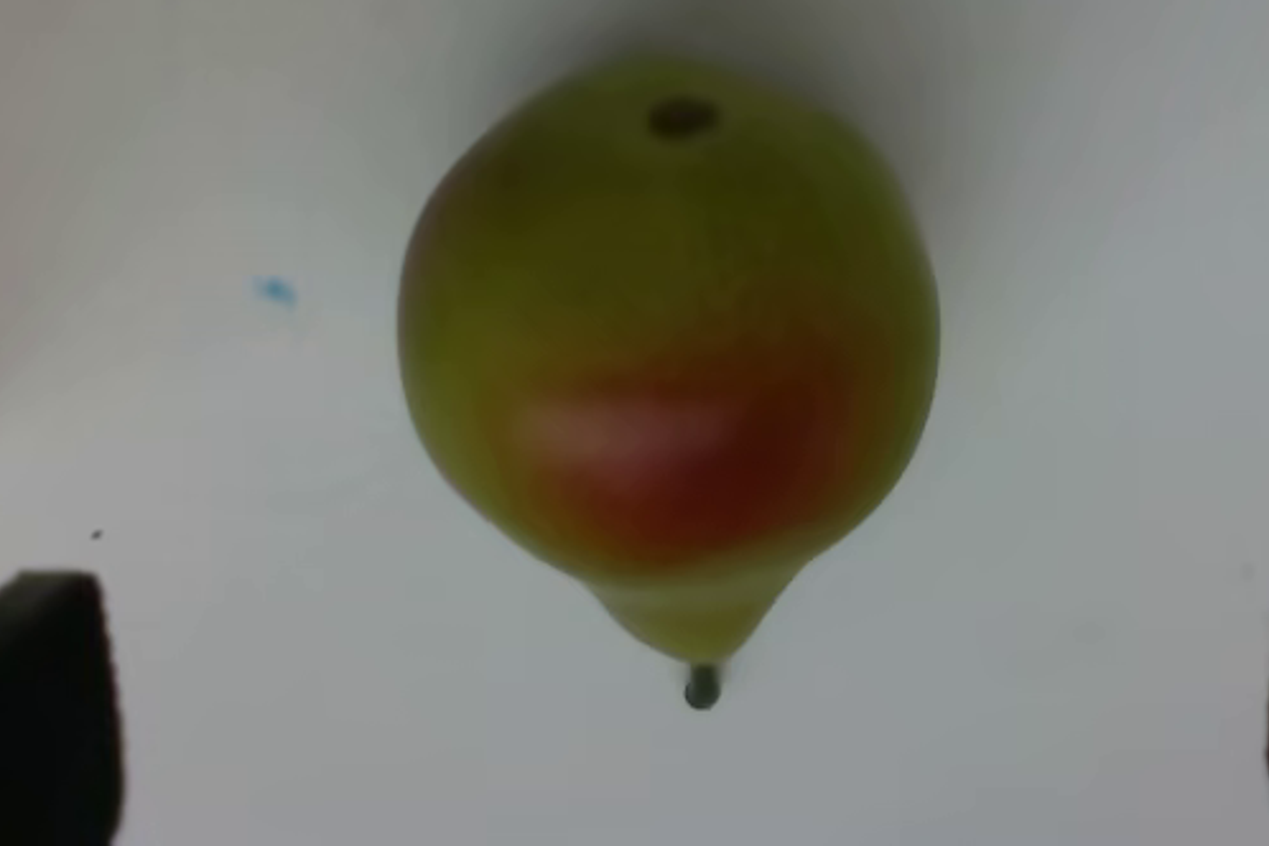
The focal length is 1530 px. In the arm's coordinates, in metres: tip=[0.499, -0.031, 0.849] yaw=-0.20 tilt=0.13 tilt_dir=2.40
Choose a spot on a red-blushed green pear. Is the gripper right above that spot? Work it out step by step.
Red-blushed green pear: at (668, 350)
Spot straight below the gripper: (740, 373)
Gap right in the picture ≈ -0.008 m
Gap up in the picture ≈ 0.003 m
Picture right, in the arm's axes = (cos(yaw), sin(yaw)) = (cos(-0.20), sin(-0.20)) = (0.980, -0.199)
Picture up, in the arm's axes = (-sin(yaw), cos(yaw)) = (0.199, 0.980)
Move = gap right × picture right + gap up × picture up = -0.008 × (0.980, -0.199) + 0.003 × (0.199, 0.980) = (-0.007, 0.005) m
Target = tip + move = (0.499, -0.031) + (-0.007, 0.005) = (0.492, -0.026) m
Length of the move = √((-0.007)² + 0.005²) = 0.009 m
Lined up (within 0.02 m)? 0.009 < 0.02, so yes
